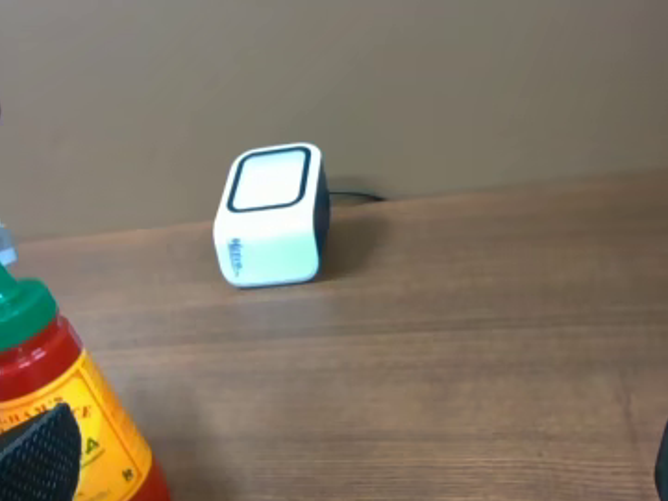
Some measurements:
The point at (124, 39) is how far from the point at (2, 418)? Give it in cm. 46.3
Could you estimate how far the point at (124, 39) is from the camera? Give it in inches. 23.7
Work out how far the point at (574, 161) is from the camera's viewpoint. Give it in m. 0.578
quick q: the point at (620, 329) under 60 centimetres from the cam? Yes.
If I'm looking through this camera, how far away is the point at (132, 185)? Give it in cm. 68.9
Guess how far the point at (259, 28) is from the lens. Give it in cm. 57.1
